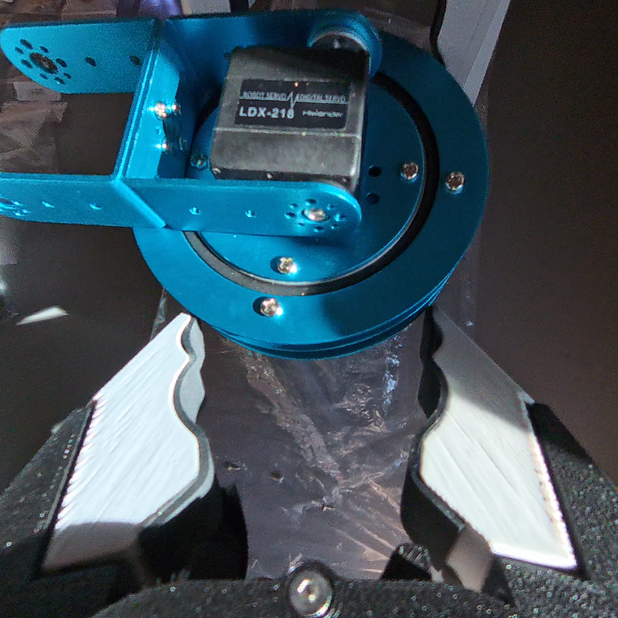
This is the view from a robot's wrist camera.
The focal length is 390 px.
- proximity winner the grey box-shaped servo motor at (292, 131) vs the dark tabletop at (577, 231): grey box-shaped servo motor
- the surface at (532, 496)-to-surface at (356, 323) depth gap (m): 0.055
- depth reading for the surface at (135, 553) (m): 0.057
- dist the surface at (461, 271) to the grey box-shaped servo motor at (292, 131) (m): 0.127
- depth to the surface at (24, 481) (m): 0.069
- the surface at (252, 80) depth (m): 0.114
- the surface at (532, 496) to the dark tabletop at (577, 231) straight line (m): 0.179
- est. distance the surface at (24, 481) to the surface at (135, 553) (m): 0.028
